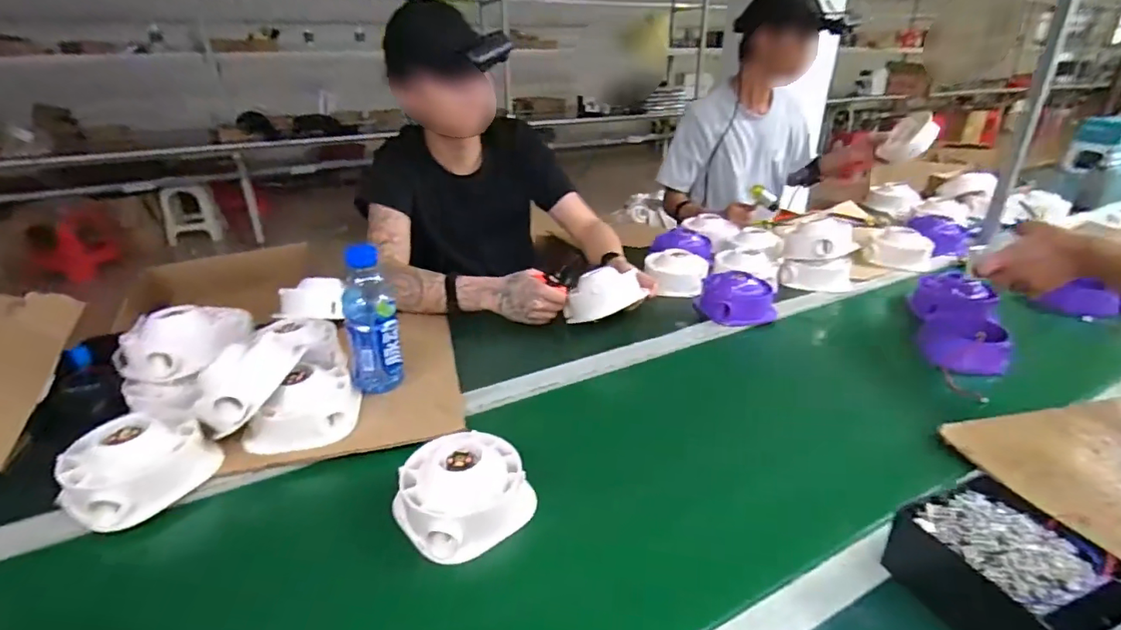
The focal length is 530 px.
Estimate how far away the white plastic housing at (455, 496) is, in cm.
56.9
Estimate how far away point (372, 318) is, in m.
0.720
